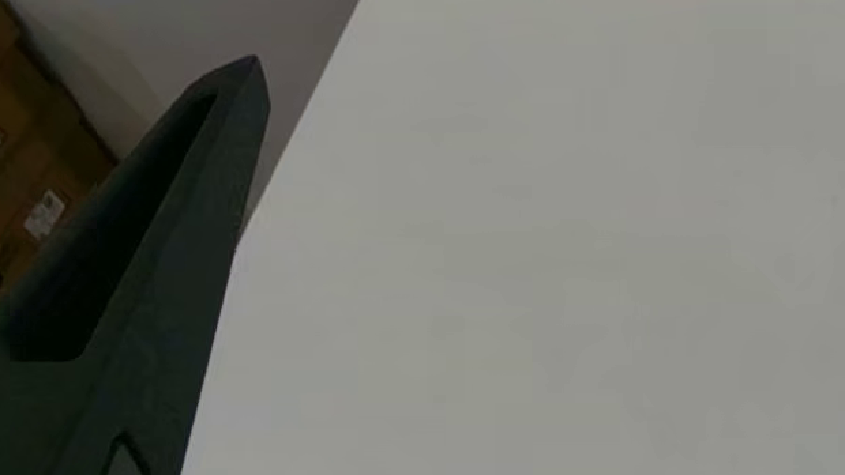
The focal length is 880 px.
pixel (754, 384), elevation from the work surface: 0.0 centimetres
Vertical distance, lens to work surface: 37.3 centimetres
